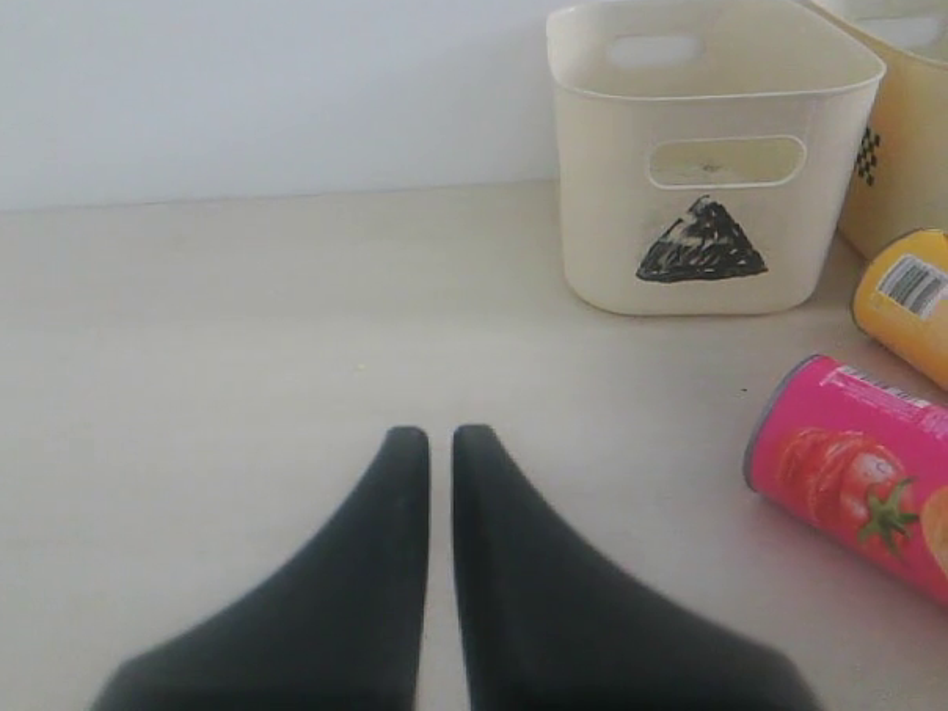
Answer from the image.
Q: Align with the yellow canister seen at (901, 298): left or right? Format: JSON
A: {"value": "right"}
